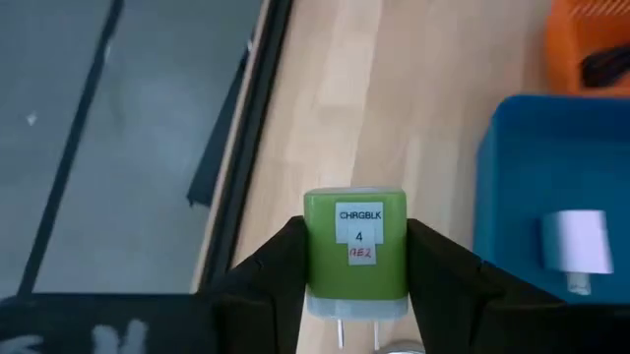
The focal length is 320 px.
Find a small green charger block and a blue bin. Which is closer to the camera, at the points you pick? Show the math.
Small green charger block: at (355, 216), depth: about 9.1 cm
Blue bin: at (554, 151), depth: about 27.2 cm
Comparison: 9.1 < 27.2
Closer: small green charger block
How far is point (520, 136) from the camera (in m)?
0.28
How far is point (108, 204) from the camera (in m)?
1.11
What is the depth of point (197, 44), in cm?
117.3
